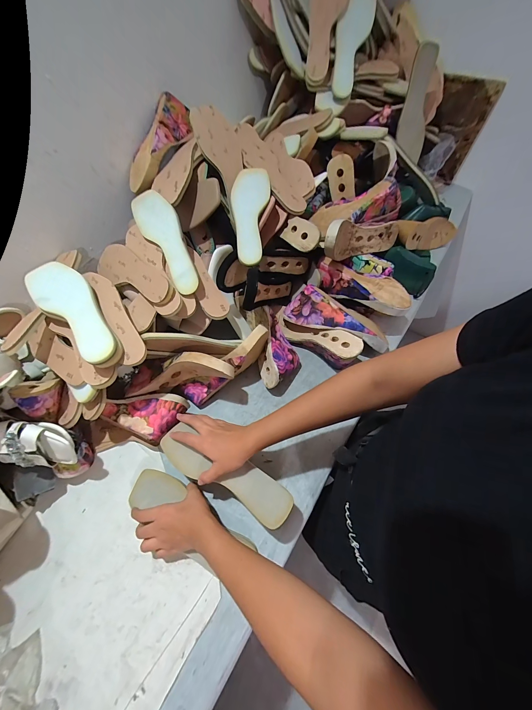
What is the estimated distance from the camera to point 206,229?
0.622m

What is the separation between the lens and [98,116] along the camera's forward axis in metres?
0.517

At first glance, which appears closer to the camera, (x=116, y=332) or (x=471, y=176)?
(x=116, y=332)

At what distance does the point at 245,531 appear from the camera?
45.8 cm

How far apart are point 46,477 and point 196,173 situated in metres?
0.683

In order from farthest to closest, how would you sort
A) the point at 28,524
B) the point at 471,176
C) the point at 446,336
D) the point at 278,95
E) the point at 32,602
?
the point at 471,176, the point at 278,95, the point at 28,524, the point at 32,602, the point at 446,336

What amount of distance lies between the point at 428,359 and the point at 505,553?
0.587ft

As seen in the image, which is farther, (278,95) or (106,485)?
(278,95)

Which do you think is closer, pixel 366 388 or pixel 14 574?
pixel 366 388

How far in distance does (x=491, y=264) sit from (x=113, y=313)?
143.9 cm

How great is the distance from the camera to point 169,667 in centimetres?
37.9

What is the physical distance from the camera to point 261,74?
0.770 meters

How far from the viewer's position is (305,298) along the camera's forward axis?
1.905 feet

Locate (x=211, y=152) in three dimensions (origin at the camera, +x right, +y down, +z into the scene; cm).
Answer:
(-12.0, -44.2, 57.9)

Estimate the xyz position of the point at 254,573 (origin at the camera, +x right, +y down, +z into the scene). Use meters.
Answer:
(-0.014, 0.266, 0.324)

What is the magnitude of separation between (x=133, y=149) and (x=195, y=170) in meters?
0.142

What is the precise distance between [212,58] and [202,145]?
556mm

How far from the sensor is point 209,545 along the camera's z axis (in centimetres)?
36.3

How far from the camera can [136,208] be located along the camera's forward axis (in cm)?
54.9

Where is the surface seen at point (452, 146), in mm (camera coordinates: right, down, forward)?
(570, -637, 812)

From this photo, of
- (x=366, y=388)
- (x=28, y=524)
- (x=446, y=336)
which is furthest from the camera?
(x=28, y=524)

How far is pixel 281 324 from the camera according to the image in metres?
0.652

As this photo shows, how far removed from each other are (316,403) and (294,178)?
0.532 m
